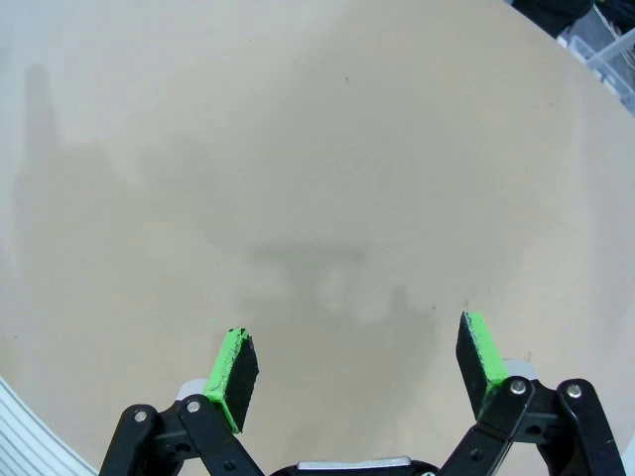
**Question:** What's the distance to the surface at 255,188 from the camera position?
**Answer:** 26 centimetres.

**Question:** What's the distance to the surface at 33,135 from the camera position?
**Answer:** 25 centimetres.

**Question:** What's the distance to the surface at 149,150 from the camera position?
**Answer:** 25 centimetres.

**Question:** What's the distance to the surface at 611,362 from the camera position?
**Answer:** 27 centimetres.

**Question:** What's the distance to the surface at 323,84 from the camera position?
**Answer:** 27 centimetres.

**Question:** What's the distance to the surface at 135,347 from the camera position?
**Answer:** 24 centimetres.

